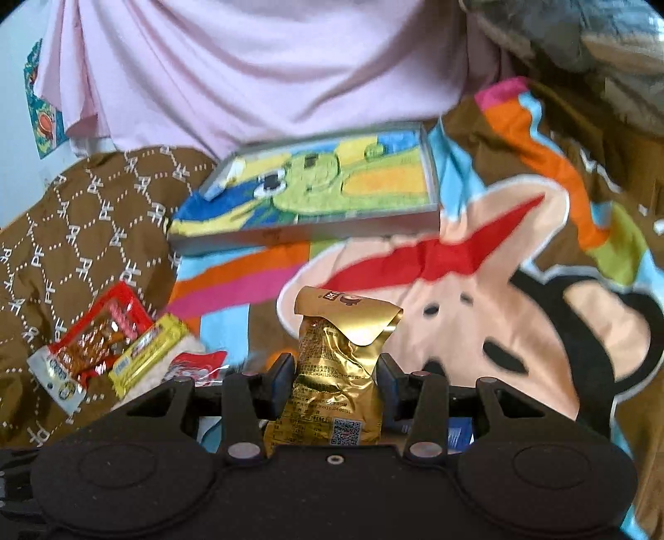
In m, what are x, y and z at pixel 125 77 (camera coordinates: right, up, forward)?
(-0.430, 0.426, 0.414)

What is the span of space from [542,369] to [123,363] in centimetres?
39.8

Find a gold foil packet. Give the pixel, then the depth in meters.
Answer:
(337, 374), 0.128 meters

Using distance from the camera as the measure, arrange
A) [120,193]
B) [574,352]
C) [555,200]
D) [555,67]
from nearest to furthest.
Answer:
[574,352] → [555,200] → [555,67] → [120,193]

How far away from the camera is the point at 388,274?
0.993ft

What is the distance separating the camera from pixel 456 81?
0.460 m

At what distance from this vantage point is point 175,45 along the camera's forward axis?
40.9cm

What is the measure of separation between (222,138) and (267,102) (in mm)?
111

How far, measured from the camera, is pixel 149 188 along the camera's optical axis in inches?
15.86

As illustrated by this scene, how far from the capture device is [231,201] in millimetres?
468

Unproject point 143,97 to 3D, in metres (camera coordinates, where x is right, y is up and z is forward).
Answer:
(-0.386, 0.378, 0.448)

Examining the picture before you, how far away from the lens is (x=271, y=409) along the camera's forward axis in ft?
0.304

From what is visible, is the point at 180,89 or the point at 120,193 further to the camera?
the point at 180,89

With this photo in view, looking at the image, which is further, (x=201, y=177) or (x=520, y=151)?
(x=201, y=177)

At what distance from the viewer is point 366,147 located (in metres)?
0.475

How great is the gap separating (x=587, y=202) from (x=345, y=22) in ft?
1.657

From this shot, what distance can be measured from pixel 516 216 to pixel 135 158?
0.578 m

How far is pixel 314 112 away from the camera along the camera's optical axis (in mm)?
498
